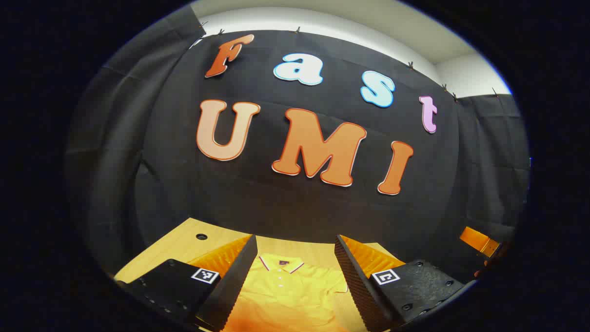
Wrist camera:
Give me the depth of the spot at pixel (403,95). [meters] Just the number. 0.656
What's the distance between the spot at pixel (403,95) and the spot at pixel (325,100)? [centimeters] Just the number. 50.3
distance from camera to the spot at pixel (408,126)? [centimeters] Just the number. 67.2
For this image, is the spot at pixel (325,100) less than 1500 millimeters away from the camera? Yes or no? yes
